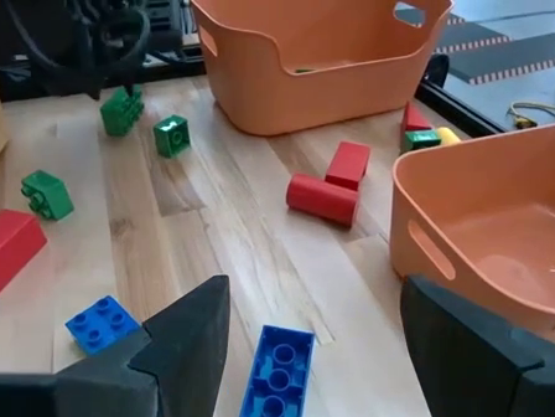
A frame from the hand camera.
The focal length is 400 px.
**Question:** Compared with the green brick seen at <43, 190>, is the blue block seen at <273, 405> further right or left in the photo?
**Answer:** Right

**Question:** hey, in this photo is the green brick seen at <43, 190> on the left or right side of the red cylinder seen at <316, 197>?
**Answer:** Left

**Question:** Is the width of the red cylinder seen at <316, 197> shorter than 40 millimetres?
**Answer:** Yes

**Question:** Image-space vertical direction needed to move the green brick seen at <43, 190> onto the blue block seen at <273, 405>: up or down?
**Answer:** Down

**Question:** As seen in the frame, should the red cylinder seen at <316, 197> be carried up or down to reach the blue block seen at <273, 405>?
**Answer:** Down

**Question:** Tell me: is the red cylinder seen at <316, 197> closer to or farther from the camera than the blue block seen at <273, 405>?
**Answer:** Farther

